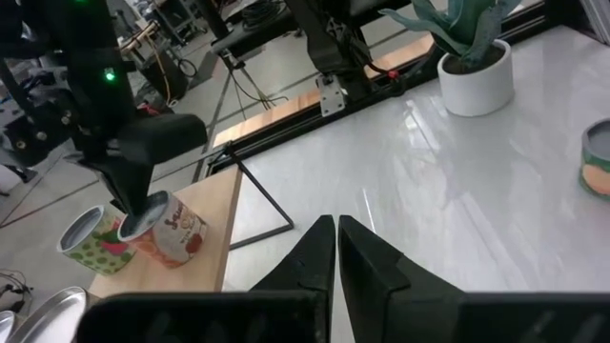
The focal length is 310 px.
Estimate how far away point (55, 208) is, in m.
3.522
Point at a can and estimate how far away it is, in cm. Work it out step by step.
Position in the image: (164, 232)
Endpoints: (142, 214), (194, 253)
Size in pixels = √((194 − 142)² + (253 − 214)²) = 65 px
Actual size ≈ 6.4 cm
Depth = focal length × actual size / size in pixels = 310 × 6.4 / 65 = 30.5 cm
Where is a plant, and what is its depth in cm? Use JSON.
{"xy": [462, 28], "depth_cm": 38.1}
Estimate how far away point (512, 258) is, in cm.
31.6
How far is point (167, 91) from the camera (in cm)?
401.6
